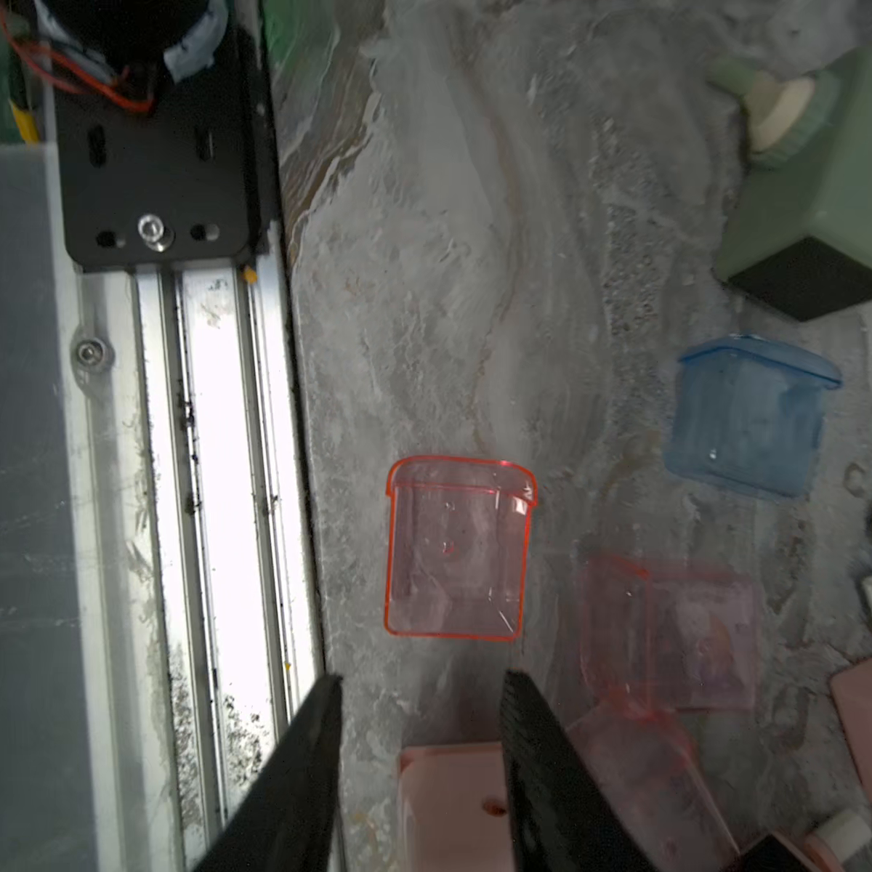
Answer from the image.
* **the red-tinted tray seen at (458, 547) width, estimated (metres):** 0.06
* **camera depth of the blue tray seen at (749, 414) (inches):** 8
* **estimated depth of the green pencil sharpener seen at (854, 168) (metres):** 0.17
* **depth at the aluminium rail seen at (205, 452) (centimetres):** 19
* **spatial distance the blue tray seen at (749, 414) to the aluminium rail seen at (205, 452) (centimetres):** 22
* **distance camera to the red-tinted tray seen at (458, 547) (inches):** 8
